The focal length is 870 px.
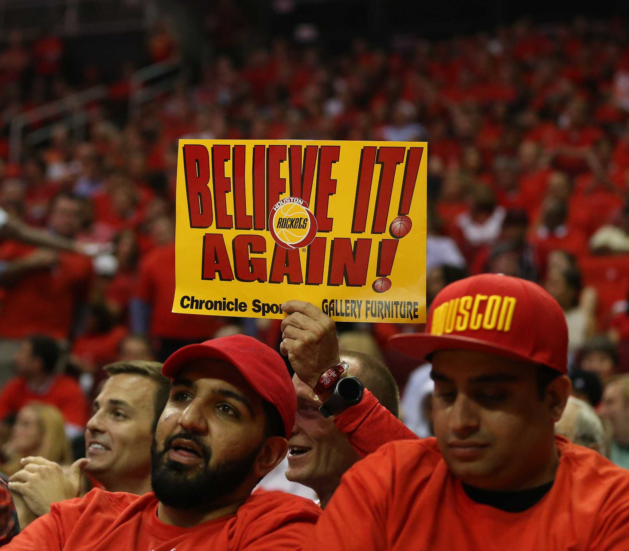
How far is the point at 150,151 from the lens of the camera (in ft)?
41.4

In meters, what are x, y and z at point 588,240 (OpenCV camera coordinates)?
(2.24, -0.29, 7.10)

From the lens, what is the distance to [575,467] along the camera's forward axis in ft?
5.38

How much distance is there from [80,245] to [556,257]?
365cm

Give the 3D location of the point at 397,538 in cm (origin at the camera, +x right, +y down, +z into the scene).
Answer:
(15, 49, 162)

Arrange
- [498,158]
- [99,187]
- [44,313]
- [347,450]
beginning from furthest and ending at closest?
[99,187] → [498,158] → [44,313] → [347,450]

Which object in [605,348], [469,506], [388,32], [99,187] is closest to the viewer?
[469,506]

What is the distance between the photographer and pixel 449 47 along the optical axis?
13.2m

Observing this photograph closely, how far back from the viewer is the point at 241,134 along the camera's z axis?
12062 mm

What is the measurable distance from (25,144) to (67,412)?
31.1 feet

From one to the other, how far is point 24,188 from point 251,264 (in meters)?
9.69

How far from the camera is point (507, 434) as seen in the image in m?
1.57

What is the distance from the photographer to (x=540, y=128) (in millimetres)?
9617

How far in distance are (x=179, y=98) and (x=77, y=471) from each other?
1189 centimetres

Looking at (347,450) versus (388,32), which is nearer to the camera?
(347,450)

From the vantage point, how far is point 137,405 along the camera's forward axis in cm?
282

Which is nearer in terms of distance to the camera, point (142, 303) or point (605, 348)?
point (605, 348)

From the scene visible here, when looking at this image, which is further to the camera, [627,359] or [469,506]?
[627,359]

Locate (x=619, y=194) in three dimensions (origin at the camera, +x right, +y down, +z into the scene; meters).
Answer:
(2.66, -0.70, 7.60)

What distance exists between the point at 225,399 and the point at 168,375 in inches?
7.7

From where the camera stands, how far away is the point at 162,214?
8.05 metres

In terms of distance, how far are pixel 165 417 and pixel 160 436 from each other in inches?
1.8

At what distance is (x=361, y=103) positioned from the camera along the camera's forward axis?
12211 mm
